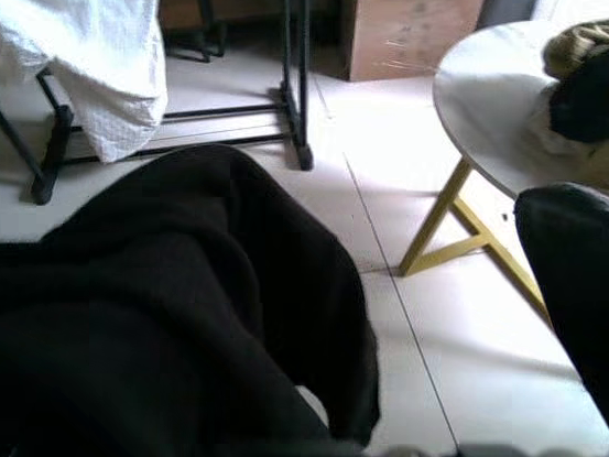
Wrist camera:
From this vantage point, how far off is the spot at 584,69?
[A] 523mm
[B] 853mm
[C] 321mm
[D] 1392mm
[A]
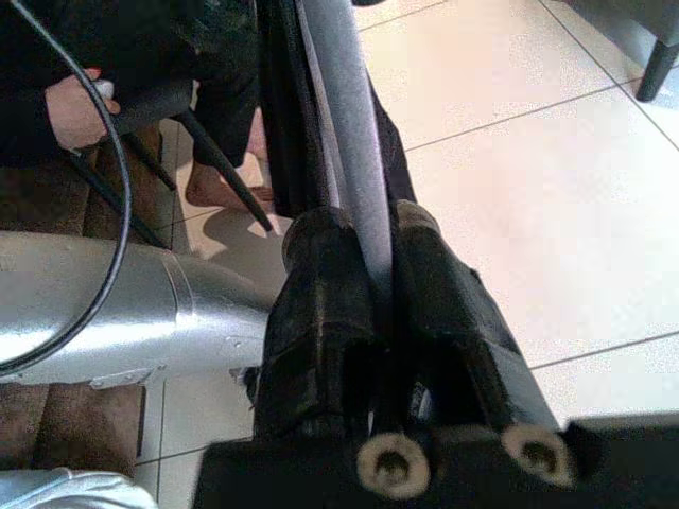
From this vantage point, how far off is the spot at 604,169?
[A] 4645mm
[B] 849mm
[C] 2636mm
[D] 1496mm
[B]
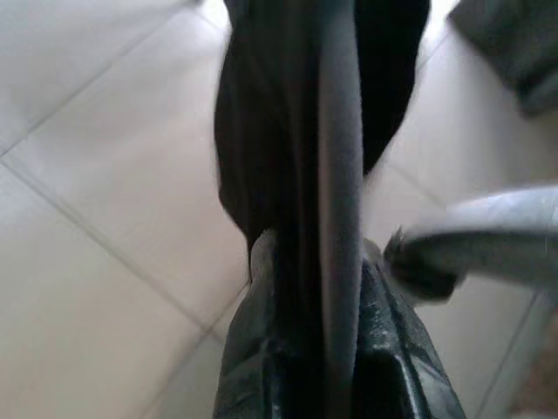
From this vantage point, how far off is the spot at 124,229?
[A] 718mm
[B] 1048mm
[A]
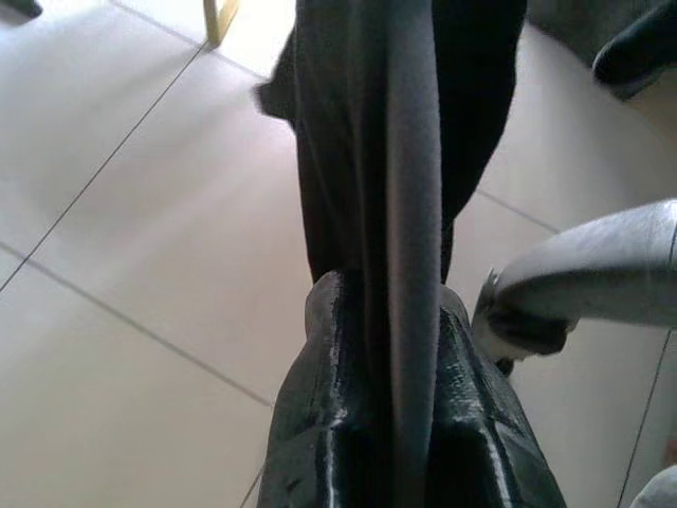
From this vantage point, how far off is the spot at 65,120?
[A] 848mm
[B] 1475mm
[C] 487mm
[A]
